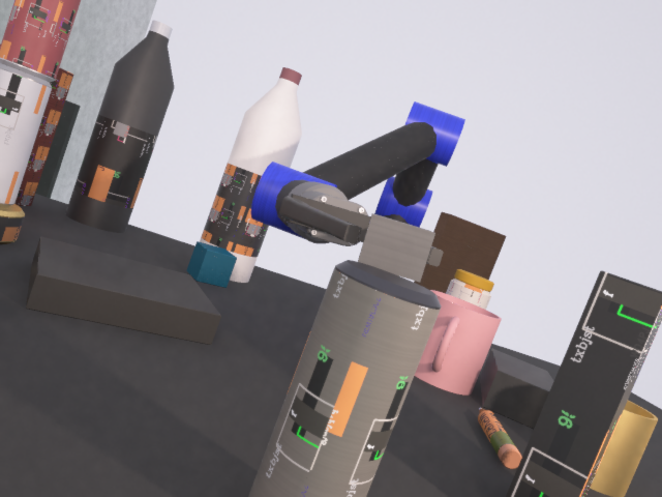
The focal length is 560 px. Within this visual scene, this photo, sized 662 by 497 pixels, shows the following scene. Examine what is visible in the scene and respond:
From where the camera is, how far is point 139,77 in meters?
0.79

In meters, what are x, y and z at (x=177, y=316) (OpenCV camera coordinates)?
(-0.131, 0.058, 0.475)

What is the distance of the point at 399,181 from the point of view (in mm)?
828

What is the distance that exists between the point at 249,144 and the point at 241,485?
55.4cm

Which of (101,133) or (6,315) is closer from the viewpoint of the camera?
(6,315)

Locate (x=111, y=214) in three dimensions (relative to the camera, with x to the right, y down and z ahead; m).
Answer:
(-0.321, -0.049, 0.813)

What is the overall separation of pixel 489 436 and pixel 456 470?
0.10 metres

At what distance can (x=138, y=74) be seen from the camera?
2.575 feet

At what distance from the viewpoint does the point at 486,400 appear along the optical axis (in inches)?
24.64

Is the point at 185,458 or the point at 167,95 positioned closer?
the point at 185,458

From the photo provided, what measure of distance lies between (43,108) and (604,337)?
54.4 cm

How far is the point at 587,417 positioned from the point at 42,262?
41.4cm

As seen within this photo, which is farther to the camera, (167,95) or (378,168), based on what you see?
(167,95)

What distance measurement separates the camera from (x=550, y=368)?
109.6 centimetres

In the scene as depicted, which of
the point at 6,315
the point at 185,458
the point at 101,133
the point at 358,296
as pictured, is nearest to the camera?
the point at 358,296

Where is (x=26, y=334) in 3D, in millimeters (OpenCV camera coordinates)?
(-207, 59, 379)

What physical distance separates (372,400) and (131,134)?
67.3 centimetres

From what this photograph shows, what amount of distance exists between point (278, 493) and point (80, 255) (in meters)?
0.35

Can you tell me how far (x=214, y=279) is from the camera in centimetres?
72.6

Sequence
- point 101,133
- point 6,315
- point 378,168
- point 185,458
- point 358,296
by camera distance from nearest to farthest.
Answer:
point 358,296 < point 185,458 < point 6,315 < point 378,168 < point 101,133

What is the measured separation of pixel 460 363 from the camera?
637 millimetres

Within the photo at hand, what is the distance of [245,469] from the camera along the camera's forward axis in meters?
0.31

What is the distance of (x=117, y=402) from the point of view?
33.4 cm
